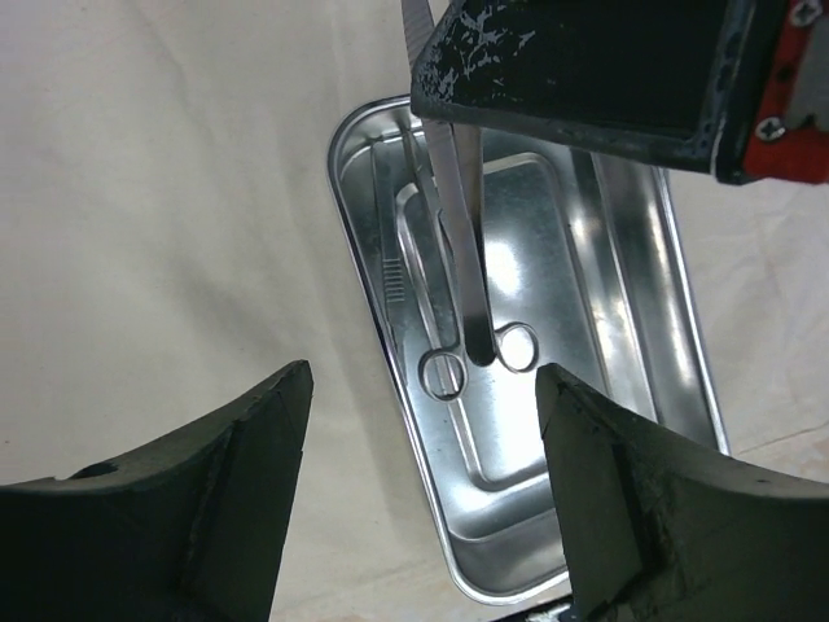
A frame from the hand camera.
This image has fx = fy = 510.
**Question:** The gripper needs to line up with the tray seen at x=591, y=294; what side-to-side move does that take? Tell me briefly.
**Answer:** Something like 95 mm right.

